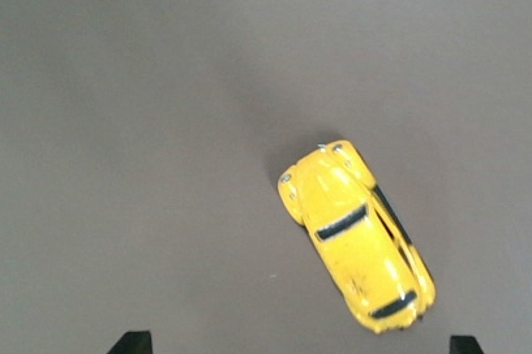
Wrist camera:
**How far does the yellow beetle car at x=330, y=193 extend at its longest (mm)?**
I'd put the yellow beetle car at x=330, y=193 at 99 mm.

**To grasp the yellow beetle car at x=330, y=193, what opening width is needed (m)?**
Maybe 0.041 m.

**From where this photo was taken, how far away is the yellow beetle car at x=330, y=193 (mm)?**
243 mm or so.

